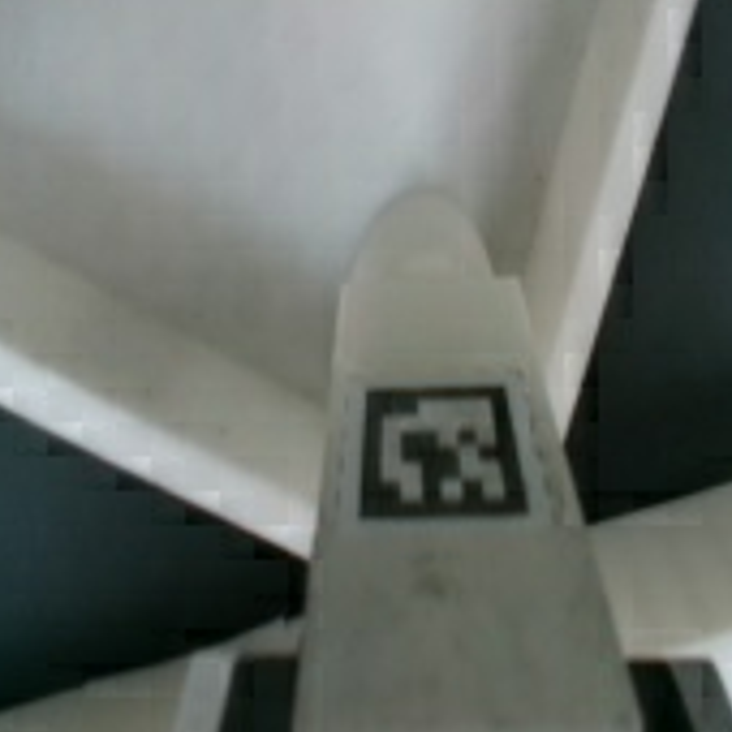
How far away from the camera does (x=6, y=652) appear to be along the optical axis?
0.175m

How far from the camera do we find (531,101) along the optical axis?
5.54 inches

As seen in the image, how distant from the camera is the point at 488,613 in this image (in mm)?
67

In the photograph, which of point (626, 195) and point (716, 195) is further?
point (716, 195)

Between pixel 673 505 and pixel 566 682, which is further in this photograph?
pixel 673 505

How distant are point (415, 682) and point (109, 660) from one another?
13.5 centimetres

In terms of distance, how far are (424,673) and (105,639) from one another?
0.437ft

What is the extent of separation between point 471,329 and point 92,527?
0.108m

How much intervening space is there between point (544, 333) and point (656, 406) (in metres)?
0.040

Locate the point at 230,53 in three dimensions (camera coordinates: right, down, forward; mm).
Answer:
(-28, -36, 139)

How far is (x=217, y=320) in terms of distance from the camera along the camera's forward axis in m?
0.152

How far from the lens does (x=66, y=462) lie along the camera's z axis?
16.3 cm

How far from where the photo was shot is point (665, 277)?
151mm

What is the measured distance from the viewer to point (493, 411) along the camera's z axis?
0.088m

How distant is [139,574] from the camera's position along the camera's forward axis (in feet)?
0.558

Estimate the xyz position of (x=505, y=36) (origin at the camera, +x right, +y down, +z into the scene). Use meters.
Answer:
(0.029, -0.038, 0.138)

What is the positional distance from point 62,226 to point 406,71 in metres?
0.075

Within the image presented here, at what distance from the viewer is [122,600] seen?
6.77 inches

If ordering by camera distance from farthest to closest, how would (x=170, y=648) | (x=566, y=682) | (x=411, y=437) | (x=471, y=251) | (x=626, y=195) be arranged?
(x=170, y=648), (x=471, y=251), (x=626, y=195), (x=411, y=437), (x=566, y=682)

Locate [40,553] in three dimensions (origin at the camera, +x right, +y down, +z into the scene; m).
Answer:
(-0.078, 0.025, 0.169)

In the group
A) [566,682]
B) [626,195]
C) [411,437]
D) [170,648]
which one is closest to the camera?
[566,682]

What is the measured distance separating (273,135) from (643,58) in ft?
0.239
